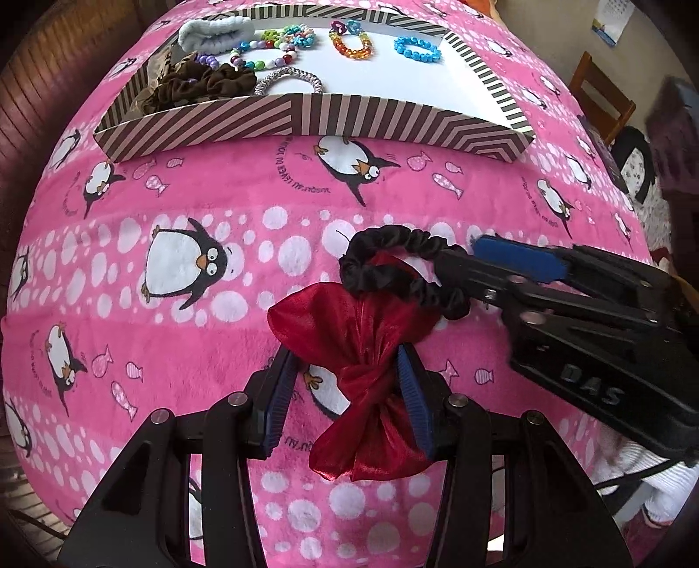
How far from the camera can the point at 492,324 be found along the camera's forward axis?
140 millimetres

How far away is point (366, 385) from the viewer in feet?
0.34

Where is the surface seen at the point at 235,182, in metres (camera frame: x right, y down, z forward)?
(-0.065, -0.061, 0.142)

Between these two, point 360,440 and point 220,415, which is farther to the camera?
point 360,440

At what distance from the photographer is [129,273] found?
11.8 cm

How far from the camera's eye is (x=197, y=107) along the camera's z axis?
0.11 meters

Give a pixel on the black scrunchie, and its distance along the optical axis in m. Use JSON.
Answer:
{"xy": [401, 275], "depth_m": 0.116}

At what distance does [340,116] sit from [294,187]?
53 millimetres

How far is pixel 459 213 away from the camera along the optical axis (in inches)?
6.22

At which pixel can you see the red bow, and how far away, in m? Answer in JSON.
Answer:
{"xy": [371, 372], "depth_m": 0.107}

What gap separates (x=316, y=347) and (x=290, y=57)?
248 millimetres

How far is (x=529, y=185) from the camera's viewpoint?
182 mm

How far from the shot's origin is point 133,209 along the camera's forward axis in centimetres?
12.7

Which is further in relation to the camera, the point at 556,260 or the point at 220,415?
the point at 556,260

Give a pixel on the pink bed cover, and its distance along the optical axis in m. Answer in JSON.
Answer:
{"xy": [219, 341], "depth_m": 0.118}

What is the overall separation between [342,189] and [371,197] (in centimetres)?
1.7

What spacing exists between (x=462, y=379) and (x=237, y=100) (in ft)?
0.65

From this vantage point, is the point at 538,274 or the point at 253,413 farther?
the point at 538,274

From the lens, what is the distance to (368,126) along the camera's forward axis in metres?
0.15

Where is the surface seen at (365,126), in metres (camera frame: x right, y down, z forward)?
(0.013, -0.102, 0.151)
